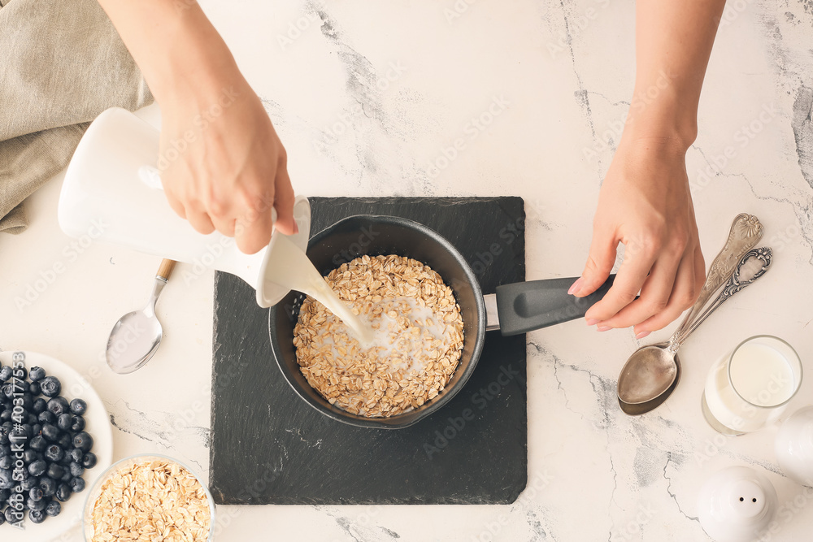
distance from camera to the glass of milk - 67 cm
the spoon with wooden handle at 138,330 camera range - 71 cm
depth to the white ceramic pitcher - 52 cm
real distance point 572,171 to the white ceramic pitcher at 145,210 - 41 cm
